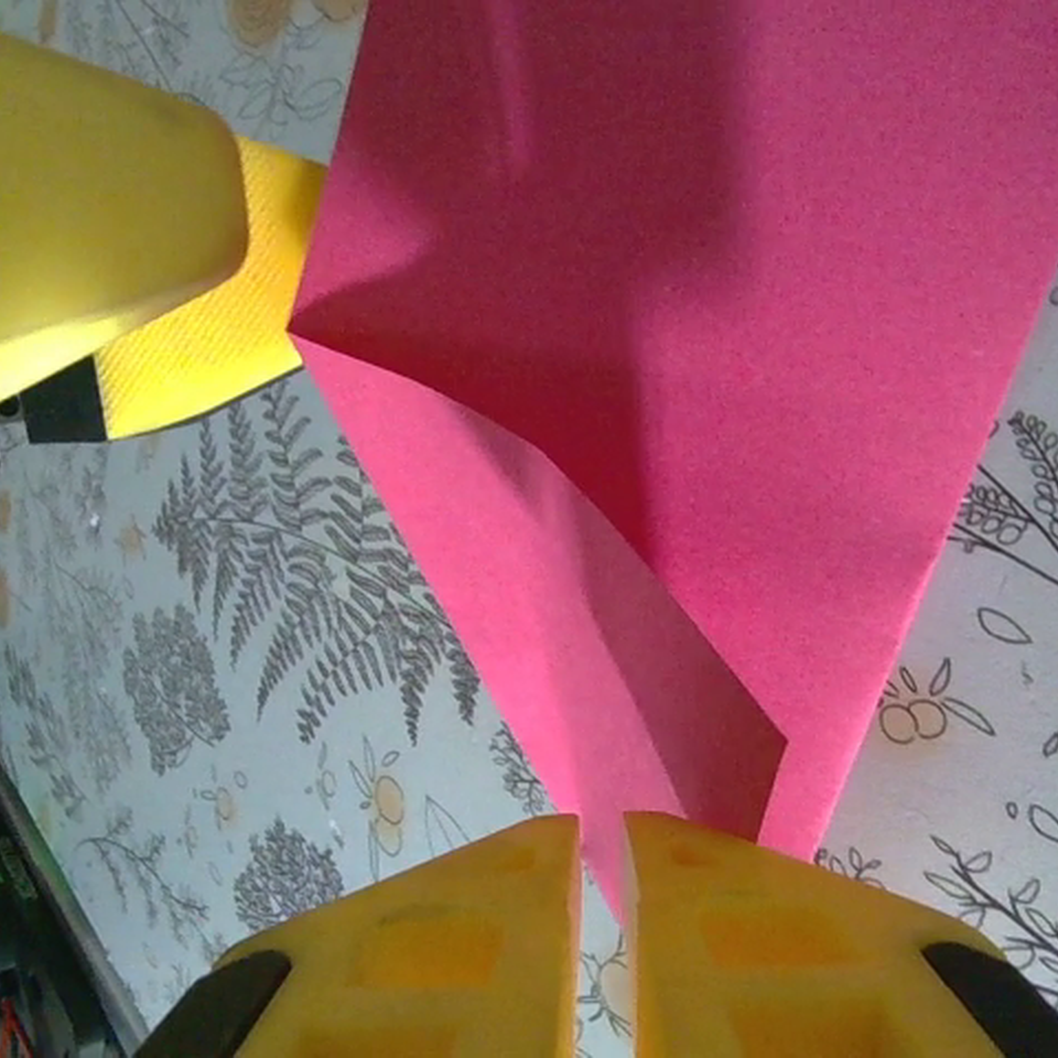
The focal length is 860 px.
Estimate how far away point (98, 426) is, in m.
0.14
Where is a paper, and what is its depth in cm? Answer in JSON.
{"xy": [728, 252], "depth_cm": 11.2}
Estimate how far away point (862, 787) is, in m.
0.12
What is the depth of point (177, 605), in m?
0.26
